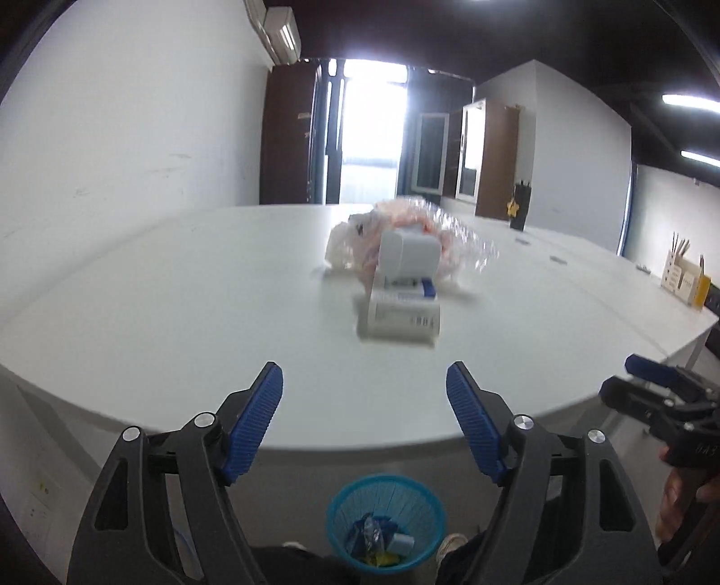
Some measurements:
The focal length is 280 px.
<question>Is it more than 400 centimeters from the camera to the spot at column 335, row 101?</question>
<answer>no</answer>
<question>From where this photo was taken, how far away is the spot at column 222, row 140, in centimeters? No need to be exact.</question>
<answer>Roughly 124 centimeters from the viewpoint.</answer>
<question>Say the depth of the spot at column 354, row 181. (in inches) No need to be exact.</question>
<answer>Roughly 128 inches from the viewpoint.</answer>
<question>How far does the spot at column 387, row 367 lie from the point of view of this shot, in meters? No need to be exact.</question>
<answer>Around 0.23 meters.</answer>
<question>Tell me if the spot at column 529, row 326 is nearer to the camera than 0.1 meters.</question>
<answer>no</answer>
